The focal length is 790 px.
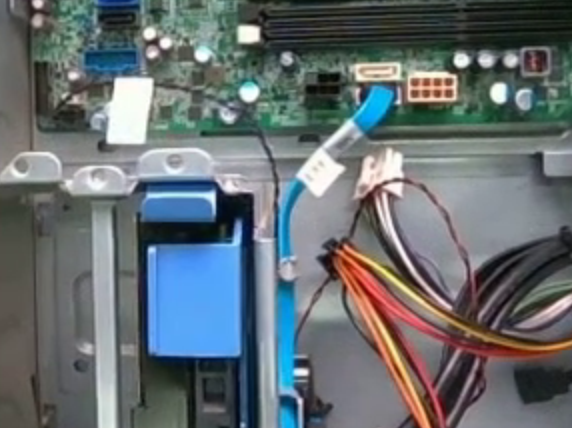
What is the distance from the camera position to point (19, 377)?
301 millimetres

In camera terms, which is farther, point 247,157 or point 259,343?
point 247,157

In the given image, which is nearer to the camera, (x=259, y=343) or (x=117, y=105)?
(x=259, y=343)

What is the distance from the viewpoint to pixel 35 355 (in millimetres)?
329

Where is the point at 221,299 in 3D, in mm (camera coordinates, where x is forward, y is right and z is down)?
(181, -15, 19)

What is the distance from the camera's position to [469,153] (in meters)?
0.328

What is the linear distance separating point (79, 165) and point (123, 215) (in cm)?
14.9

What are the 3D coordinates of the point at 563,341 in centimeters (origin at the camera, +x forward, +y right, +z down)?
(26.9, 8.9, 4.1)

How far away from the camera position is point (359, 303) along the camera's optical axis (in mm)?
272

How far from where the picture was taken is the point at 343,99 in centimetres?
31.6

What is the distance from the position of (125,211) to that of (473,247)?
7.23 inches

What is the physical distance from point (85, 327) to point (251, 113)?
0.117m

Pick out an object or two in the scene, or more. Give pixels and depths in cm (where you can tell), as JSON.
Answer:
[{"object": "blue ribbon cable", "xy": [289, 337]}, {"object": "disk", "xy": [199, 297], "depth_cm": 18.0}]

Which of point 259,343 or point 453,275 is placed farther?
point 453,275

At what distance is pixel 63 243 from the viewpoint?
33.3 centimetres

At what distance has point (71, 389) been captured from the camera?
33.7 cm

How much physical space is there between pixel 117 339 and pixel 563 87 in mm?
212

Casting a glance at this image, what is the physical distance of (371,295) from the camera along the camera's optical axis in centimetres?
26.9
